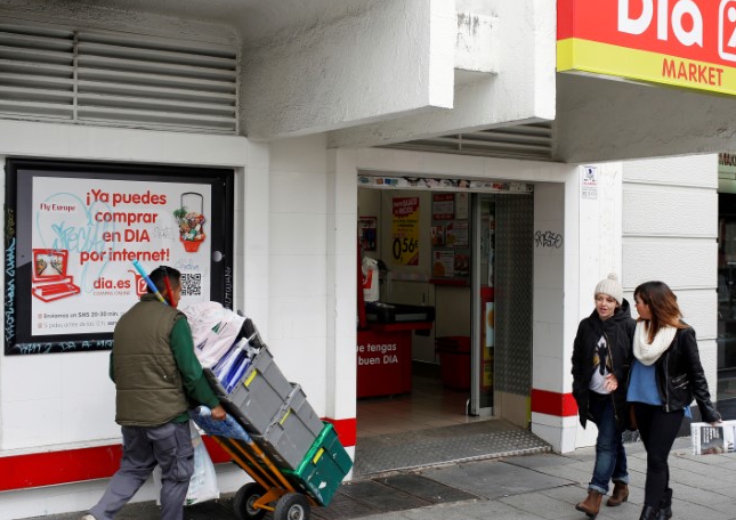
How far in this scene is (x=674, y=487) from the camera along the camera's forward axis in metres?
7.48

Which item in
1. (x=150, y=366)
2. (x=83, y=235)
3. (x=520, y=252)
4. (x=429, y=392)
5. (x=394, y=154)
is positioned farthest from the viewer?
(x=429, y=392)

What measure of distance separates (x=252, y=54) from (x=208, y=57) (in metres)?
0.33

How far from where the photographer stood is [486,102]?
230 inches

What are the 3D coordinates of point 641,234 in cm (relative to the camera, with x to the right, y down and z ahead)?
(271, -25, 920)

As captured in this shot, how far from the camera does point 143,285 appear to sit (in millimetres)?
6527

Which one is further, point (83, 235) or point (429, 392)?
point (429, 392)

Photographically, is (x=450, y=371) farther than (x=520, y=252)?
Yes

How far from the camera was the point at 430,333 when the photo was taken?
12975mm

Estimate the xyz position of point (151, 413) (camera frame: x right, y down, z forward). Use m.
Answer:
(-1.23, 0.87, 5.33)

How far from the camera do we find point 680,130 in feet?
24.6

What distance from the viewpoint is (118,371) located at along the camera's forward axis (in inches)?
215

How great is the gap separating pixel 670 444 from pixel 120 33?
4611mm

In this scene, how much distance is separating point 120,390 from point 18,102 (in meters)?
2.07

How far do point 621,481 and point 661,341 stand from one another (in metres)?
1.48

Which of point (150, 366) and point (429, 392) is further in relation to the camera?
point (429, 392)

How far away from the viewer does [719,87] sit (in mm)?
6320

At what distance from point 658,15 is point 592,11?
2.04ft

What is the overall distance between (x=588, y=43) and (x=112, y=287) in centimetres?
353

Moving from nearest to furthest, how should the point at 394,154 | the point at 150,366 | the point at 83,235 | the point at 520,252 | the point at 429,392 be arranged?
the point at 150,366 < the point at 83,235 < the point at 394,154 < the point at 520,252 < the point at 429,392

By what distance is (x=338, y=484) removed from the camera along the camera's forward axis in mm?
6143

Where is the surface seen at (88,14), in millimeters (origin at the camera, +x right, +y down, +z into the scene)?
(-1906, -1677, 6390)

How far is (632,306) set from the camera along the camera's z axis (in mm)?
9064
